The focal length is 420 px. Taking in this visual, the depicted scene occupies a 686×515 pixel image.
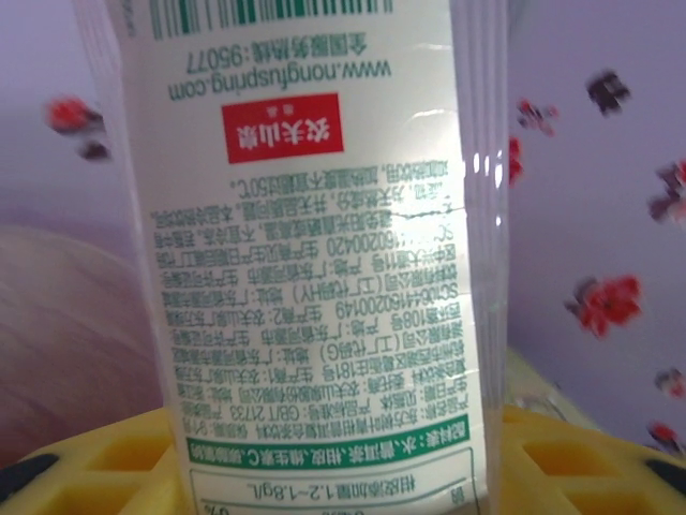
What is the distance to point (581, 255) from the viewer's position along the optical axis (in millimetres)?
654

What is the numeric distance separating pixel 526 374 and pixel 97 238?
0.642 meters

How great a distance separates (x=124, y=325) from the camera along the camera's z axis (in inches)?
10.48

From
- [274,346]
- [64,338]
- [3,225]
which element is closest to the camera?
[274,346]

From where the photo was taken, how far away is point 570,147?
2.050ft

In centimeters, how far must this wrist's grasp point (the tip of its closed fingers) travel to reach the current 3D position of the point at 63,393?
33.4

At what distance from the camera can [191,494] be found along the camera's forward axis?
58mm

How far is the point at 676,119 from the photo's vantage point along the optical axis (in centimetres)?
52.6

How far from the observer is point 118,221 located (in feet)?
1.500

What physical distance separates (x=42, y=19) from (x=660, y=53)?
65.9cm

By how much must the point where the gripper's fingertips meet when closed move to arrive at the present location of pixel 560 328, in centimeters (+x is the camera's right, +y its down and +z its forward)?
(36.8, 9.2, 61.6)

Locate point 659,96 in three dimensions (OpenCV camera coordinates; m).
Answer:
(0.404, -0.205, 0.532)

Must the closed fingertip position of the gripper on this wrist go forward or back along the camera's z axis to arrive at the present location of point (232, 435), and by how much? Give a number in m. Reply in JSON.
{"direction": "back", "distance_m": 0.040}

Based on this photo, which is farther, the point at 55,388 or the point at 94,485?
the point at 55,388

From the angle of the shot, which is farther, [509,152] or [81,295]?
[509,152]

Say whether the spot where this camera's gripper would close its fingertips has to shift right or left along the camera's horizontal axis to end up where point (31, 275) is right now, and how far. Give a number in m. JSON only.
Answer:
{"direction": "left", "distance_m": 0.199}

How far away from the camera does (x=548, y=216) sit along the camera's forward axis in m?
0.677

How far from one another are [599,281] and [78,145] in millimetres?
703

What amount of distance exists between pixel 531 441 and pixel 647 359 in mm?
705

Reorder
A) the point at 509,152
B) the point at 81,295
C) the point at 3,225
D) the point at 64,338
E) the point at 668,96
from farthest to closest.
1. the point at 509,152
2. the point at 668,96
3. the point at 3,225
4. the point at 64,338
5. the point at 81,295

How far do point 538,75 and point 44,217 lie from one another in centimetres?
67.0

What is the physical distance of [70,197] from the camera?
40.8 cm

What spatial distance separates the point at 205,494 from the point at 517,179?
73.0 centimetres

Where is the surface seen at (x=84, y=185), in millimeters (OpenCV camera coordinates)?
(-253, -70, 408)

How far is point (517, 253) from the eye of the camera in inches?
28.89

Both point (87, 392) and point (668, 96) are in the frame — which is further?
point (668, 96)

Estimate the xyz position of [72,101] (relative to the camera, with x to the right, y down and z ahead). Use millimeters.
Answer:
(-232, -134, 358)
